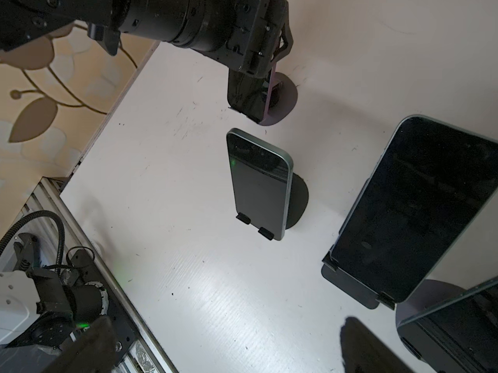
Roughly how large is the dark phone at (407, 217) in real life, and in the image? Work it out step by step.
Real size ≈ 14.4 cm
Opposite edges: (364, 284), (465, 131)
Size in the image = √((465 − 364)² + (284 − 131)²) = 183 px
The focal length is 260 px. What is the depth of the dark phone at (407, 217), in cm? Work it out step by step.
Depth = focal length × real size ÷ size in the image = 260 × 14.4 ÷ 183 = 20.5 cm
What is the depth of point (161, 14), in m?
0.19
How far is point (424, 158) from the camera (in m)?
0.19
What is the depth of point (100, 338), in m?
0.09
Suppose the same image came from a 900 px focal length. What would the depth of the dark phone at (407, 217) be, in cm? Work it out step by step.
Depth = focal length × real size ÷ size in the image = 900 × 14.4 ÷ 183 = 70.8 cm
